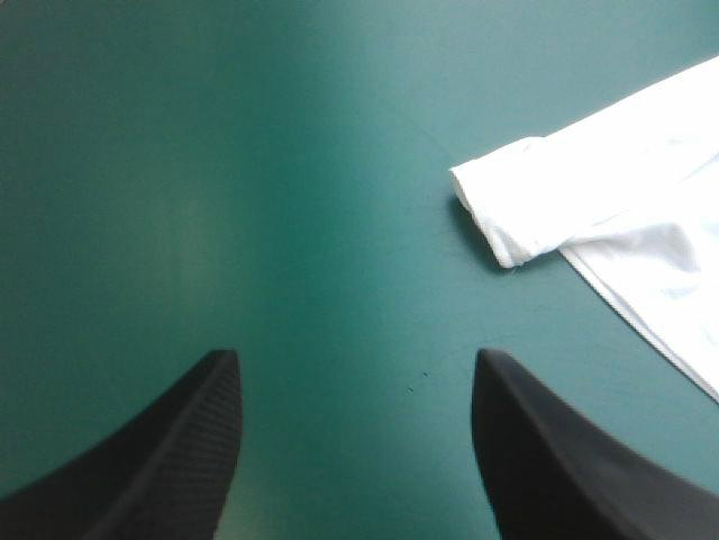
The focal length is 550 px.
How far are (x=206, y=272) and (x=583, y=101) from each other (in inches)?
12.25

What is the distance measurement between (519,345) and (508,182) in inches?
4.62

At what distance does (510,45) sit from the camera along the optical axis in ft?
1.508

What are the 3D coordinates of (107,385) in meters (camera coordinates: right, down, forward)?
(-0.167, 0.096, 0.377)

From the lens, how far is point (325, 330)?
0.375 m

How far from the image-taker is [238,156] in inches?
17.56

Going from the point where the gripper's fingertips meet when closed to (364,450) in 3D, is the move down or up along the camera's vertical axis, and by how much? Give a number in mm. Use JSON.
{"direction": "down", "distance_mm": 95}

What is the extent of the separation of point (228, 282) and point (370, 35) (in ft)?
0.816

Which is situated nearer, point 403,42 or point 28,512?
point 28,512

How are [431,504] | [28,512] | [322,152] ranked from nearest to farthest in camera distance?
[28,512]
[431,504]
[322,152]

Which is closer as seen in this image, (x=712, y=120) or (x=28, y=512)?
(x=28, y=512)

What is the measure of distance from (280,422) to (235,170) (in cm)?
19.8

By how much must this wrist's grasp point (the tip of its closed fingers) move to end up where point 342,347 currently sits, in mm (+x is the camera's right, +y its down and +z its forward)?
(-10, 38, 248)

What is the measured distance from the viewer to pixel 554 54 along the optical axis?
0.450 metres

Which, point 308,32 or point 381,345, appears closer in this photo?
point 381,345

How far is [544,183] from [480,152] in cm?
5.3

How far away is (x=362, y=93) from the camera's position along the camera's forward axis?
458 mm

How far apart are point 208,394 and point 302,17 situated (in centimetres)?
47.0

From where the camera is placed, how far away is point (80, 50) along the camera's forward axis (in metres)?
0.524

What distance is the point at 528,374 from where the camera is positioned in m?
0.104

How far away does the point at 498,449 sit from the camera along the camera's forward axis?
0.102 m

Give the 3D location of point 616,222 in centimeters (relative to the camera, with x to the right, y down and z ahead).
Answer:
(17.7, -1.4, 37.9)

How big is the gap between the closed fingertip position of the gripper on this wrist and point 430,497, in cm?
23.8

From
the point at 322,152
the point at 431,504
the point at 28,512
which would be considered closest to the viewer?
the point at 28,512

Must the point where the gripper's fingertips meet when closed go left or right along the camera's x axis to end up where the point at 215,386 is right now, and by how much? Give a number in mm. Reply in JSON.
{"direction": "left", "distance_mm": 27}

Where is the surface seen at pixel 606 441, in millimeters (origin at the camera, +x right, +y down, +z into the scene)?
(37, 29, 82)

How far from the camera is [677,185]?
38.7 centimetres
